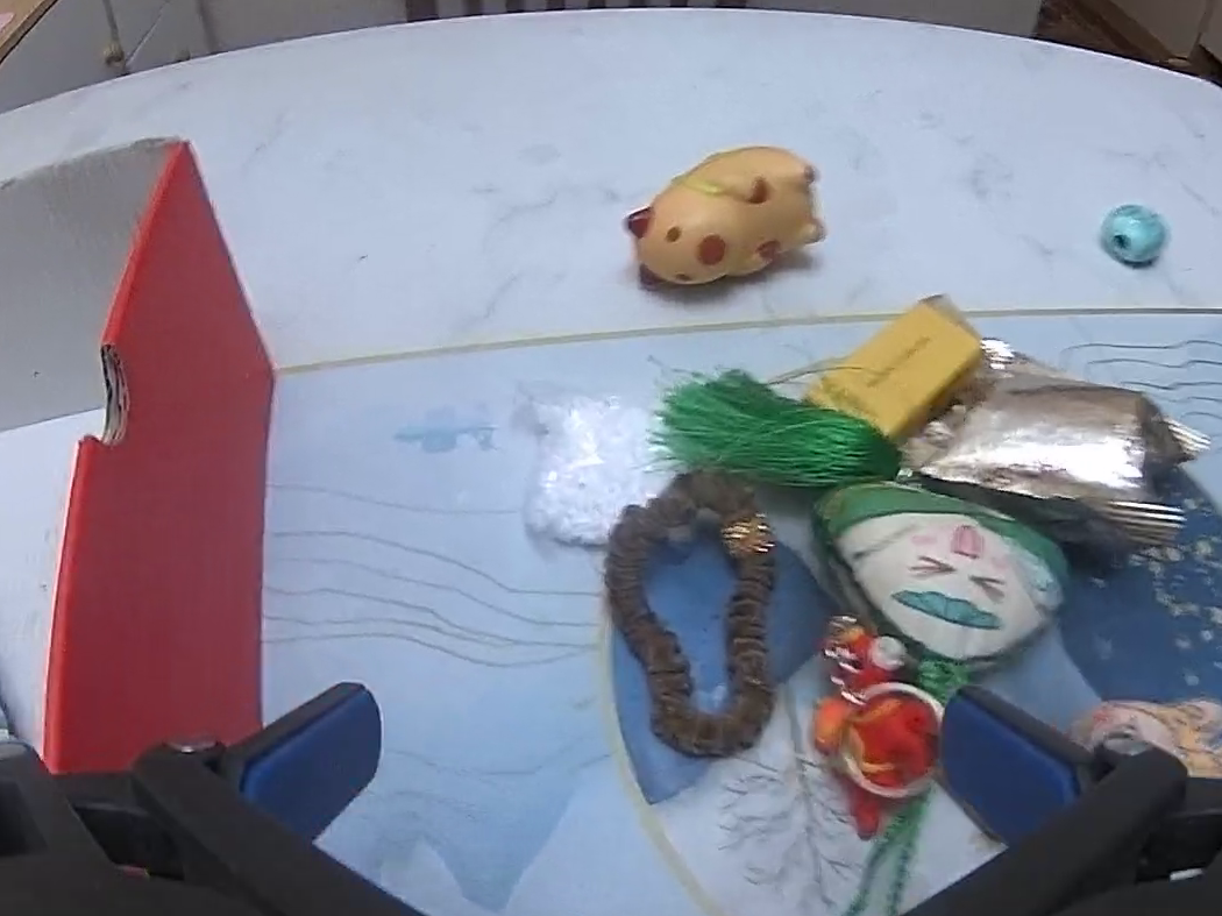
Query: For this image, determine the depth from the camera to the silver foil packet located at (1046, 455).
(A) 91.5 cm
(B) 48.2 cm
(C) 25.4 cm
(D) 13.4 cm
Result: C
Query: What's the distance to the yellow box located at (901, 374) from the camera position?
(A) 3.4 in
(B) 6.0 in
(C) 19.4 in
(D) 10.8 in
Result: D
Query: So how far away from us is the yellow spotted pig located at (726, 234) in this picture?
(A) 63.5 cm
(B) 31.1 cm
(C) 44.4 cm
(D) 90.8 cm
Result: B
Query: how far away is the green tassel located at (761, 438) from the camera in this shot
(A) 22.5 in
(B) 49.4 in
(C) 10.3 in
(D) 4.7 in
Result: C
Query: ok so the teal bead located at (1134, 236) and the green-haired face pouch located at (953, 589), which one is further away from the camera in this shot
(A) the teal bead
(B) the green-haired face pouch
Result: A
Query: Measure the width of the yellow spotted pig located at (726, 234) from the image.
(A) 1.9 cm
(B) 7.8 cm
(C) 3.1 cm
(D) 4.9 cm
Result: D
